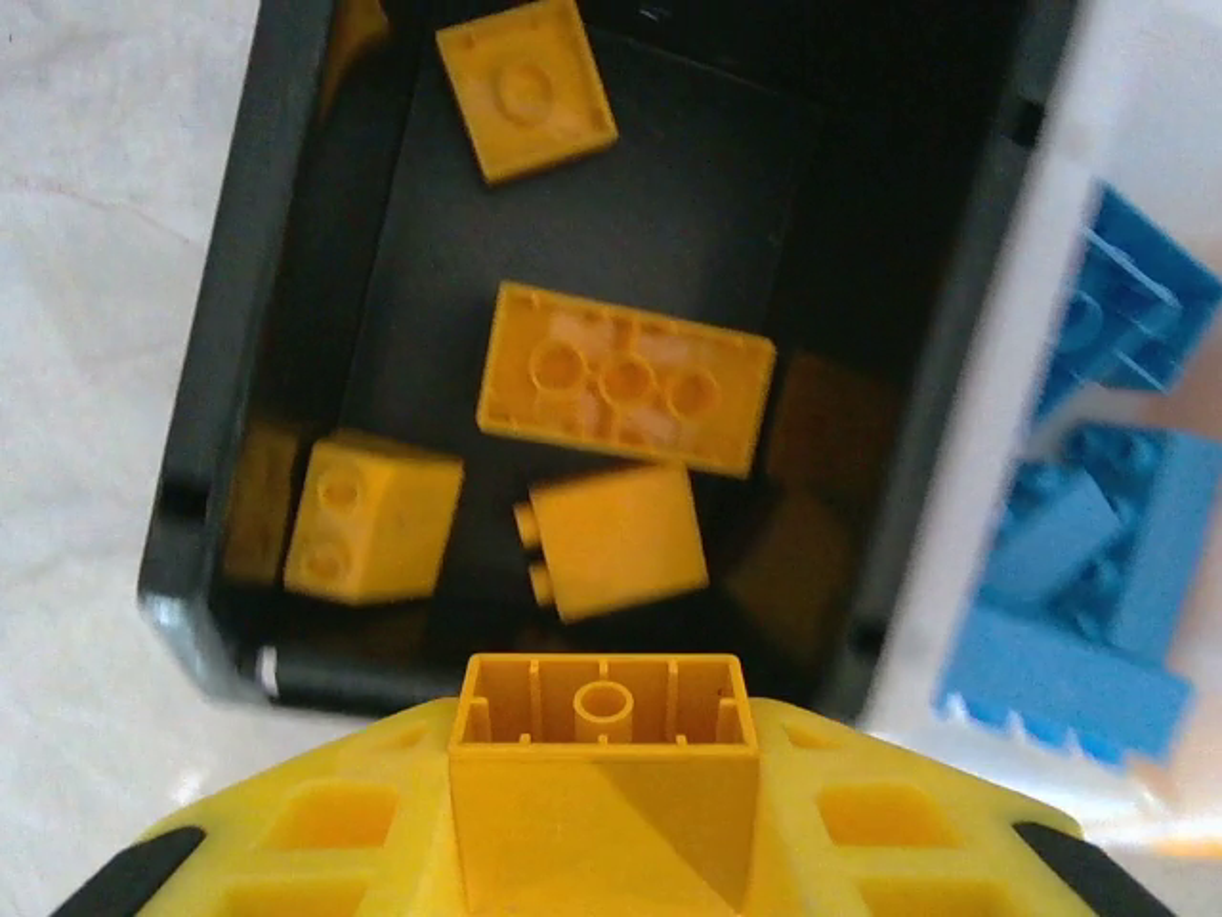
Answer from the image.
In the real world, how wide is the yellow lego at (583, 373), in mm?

~32 mm

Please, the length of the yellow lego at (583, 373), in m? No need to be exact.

~0.06 m

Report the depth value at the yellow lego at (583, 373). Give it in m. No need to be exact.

~0.17 m

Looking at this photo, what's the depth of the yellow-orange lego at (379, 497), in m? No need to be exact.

~0.16 m

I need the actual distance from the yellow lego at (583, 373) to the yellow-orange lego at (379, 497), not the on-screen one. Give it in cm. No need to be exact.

~5 cm

